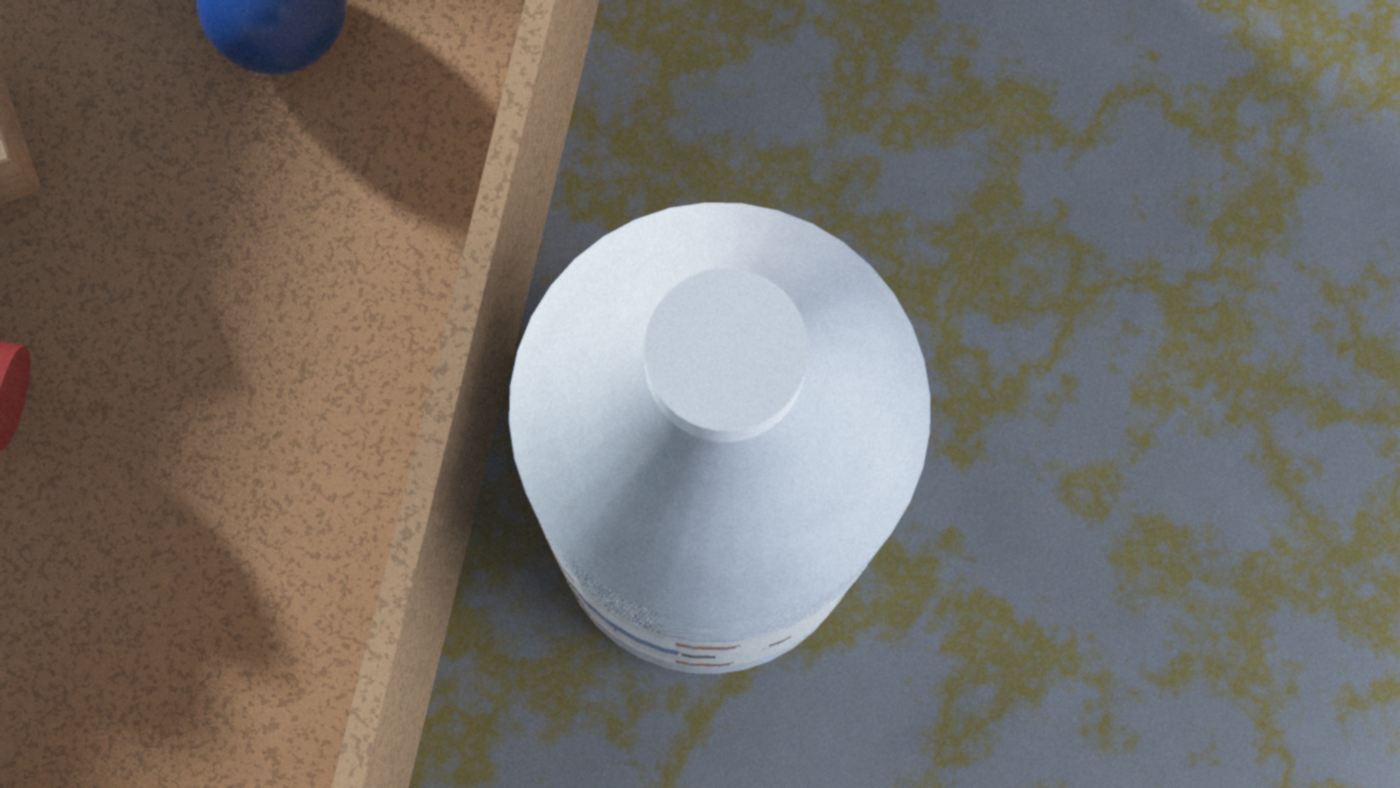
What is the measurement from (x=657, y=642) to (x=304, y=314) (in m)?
0.184

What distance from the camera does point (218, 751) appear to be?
0.822 meters

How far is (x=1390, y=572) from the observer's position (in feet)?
2.739

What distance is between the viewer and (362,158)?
2.779 feet

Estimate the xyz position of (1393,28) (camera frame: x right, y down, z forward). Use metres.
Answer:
(0.205, -0.108, 0.858)

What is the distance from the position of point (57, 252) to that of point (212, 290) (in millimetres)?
47

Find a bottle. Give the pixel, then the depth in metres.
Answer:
[717,430], 0.526 metres

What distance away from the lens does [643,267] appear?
582mm

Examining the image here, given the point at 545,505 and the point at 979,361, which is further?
the point at 979,361

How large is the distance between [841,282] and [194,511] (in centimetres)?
30.3

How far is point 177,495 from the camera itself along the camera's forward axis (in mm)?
832

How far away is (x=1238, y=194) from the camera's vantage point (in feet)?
2.791

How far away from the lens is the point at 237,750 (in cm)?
82.2

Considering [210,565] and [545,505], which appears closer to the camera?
[545,505]

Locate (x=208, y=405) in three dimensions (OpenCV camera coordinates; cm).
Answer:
(-14.2, 0.3, 83.6)

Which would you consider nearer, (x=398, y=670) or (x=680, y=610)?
(x=680, y=610)

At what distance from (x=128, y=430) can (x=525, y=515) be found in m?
0.117

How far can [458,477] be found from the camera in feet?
2.512
